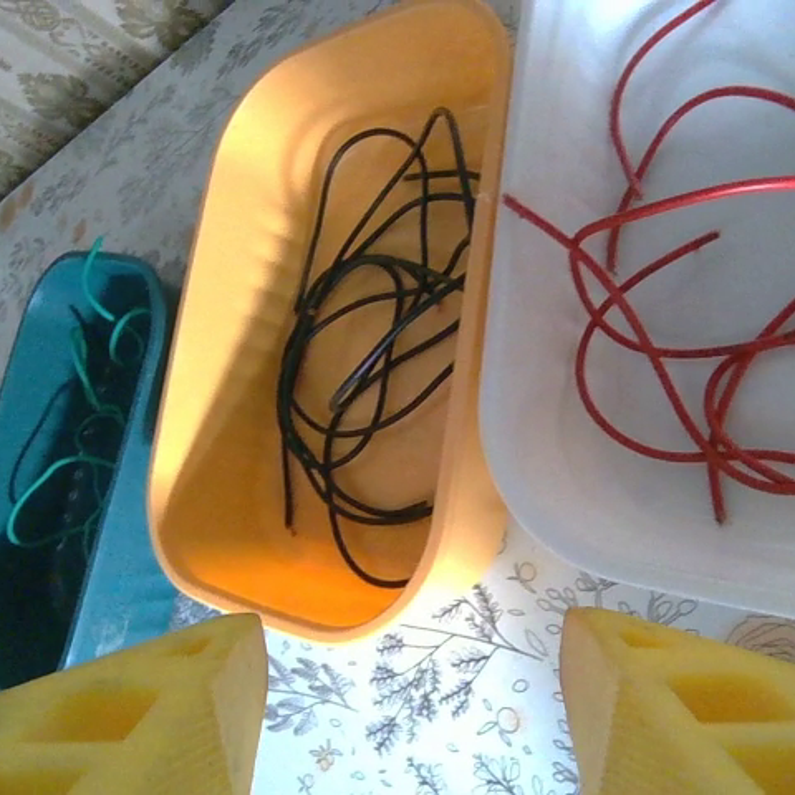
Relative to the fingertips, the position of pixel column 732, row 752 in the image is lower.
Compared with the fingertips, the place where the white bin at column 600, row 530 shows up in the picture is higher.
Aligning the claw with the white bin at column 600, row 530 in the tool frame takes 5.7 cm to the right and 4.5 cm down.
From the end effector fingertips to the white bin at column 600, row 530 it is 11.3 cm.
